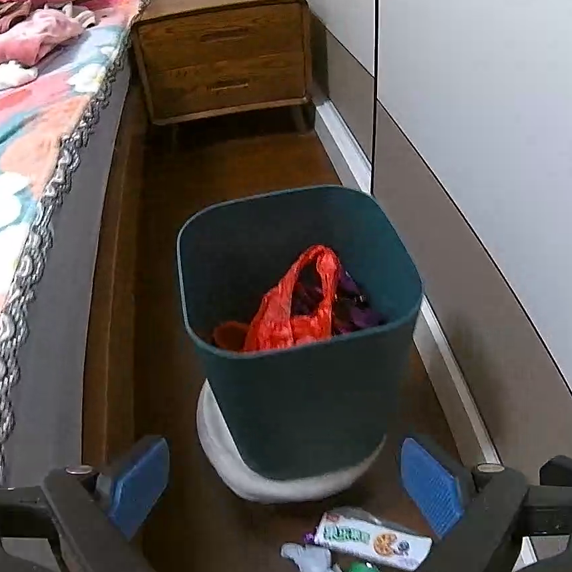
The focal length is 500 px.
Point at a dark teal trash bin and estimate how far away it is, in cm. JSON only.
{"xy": [311, 410], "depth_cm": 48.0}
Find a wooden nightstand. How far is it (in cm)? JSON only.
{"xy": [215, 49], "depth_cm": 123.0}
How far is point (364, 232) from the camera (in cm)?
55.6
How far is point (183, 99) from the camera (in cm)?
132.3
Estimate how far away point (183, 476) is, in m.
0.811
